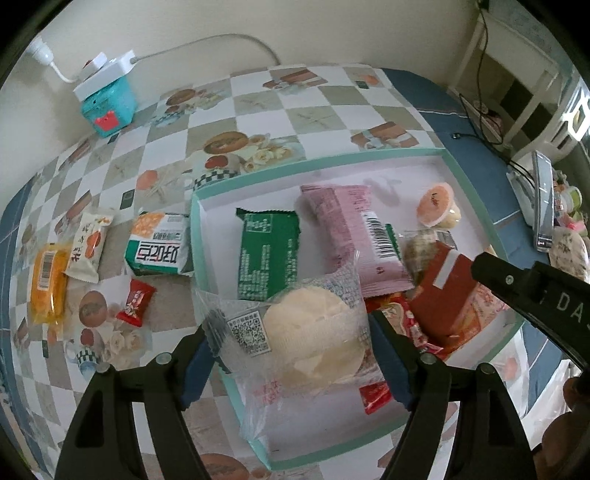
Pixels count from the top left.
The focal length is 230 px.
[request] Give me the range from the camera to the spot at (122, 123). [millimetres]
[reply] 245
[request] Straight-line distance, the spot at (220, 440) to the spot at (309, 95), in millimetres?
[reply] 416
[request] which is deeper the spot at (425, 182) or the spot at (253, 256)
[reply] spot at (425, 182)
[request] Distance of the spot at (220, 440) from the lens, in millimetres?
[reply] 131
